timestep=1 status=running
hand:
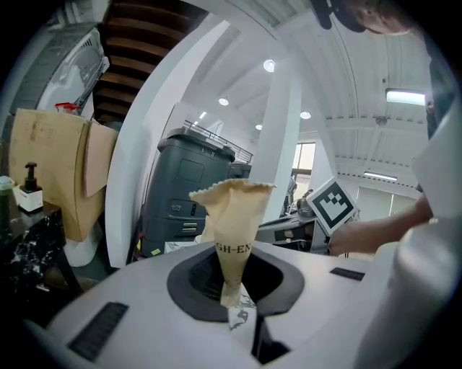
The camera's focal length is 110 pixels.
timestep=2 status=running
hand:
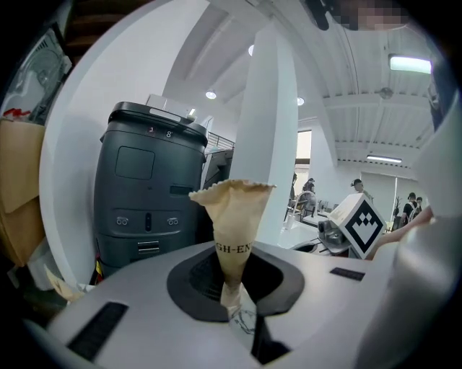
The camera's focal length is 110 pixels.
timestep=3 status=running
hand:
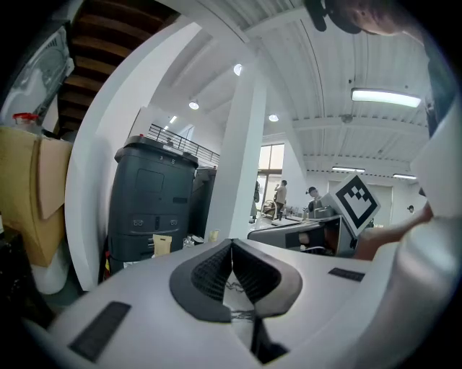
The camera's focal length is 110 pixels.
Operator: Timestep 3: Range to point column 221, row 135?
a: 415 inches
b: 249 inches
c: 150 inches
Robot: b
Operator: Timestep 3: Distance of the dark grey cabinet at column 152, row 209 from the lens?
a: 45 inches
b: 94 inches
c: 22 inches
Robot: c
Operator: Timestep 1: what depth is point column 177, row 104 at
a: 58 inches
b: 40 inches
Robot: a
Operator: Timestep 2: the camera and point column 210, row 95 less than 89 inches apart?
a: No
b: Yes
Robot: a
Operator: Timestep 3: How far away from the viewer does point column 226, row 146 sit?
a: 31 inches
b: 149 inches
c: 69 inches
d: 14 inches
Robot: a
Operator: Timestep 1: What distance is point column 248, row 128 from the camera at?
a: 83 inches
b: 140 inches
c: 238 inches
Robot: c
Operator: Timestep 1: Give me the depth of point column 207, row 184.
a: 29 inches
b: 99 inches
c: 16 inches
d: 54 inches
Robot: a
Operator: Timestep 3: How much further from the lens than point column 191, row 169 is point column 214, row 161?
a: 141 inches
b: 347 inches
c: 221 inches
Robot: c
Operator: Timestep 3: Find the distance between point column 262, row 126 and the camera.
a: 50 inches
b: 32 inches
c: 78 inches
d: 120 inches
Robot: b
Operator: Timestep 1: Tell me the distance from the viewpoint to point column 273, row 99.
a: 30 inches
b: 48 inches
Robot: a
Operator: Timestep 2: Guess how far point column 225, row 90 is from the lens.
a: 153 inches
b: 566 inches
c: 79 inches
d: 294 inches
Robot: a
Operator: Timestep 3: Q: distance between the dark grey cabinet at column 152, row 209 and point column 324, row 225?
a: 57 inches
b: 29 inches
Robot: b
